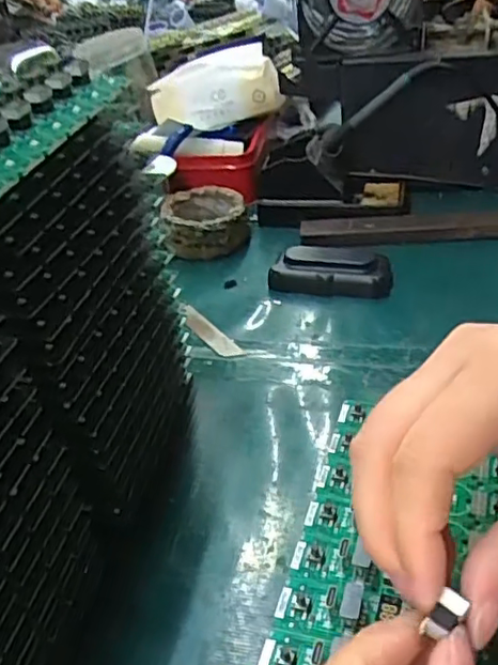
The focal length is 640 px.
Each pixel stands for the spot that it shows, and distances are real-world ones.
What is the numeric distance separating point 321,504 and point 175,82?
1.917 ft

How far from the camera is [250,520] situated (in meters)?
0.383

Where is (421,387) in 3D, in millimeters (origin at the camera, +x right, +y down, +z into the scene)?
(50, 16, 182)

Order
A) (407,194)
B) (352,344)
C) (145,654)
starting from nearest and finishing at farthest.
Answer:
(145,654)
(352,344)
(407,194)

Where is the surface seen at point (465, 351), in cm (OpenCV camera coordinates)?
(6.2, 0.5, 18.0)

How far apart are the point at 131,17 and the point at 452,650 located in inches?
55.73

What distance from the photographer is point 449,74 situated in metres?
0.615

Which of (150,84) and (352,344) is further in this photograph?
(150,84)

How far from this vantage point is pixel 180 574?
0.359 meters

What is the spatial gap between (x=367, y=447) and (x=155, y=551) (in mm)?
238

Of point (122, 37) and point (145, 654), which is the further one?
point (122, 37)

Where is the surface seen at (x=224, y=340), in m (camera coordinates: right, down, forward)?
(-0.019, 0.008, 0.531)

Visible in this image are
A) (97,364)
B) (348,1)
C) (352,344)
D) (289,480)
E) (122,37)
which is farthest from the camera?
(122,37)

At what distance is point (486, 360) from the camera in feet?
0.558

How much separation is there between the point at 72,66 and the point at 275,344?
0.826ft

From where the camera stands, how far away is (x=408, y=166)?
685mm

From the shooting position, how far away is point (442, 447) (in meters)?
0.160

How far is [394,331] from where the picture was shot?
51.9 cm

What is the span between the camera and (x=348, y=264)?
0.563 meters

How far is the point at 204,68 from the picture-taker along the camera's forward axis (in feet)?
2.371

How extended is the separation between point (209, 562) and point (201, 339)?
21.7 cm

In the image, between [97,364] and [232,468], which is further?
[232,468]

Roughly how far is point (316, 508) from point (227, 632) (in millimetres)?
112
